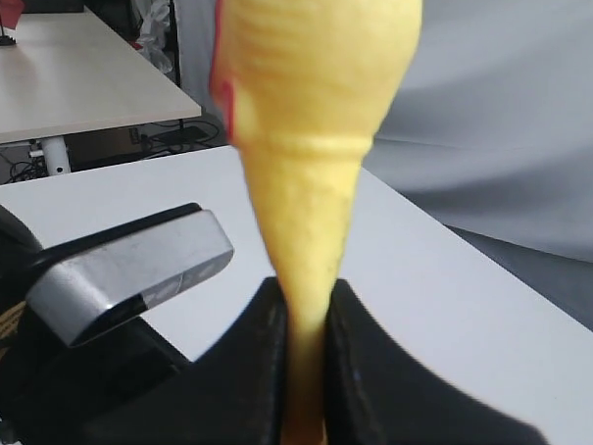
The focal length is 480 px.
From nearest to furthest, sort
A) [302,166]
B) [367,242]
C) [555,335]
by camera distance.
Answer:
[302,166]
[555,335]
[367,242]

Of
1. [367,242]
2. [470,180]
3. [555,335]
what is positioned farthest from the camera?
[470,180]

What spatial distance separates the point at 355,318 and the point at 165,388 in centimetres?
4.0

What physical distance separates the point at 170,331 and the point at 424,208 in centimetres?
71.2

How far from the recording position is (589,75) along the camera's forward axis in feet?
2.517

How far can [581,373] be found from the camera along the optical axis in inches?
24.14

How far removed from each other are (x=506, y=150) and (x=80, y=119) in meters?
1.018

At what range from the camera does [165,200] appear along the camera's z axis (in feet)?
2.906

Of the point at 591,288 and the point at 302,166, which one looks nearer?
the point at 302,166

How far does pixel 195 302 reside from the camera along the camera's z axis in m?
0.676

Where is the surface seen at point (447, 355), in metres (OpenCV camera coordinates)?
(0.192, 0.168, 0.623)

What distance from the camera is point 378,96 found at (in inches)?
3.60

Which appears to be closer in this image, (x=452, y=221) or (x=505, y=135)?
(x=505, y=135)

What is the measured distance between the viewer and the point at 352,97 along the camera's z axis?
8.9 centimetres

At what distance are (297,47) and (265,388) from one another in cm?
5.7

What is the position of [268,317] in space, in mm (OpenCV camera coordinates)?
(-6, 18, 95)

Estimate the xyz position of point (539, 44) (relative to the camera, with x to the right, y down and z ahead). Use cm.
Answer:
(41.2, -30.2, 81.3)

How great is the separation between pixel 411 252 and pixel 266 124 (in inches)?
28.92

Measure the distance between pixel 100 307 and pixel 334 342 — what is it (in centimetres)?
10.4

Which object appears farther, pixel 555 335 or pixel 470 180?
pixel 470 180

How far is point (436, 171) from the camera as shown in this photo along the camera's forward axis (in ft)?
3.545

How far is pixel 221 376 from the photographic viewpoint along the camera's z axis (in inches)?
2.86

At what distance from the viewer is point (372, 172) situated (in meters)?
1.254
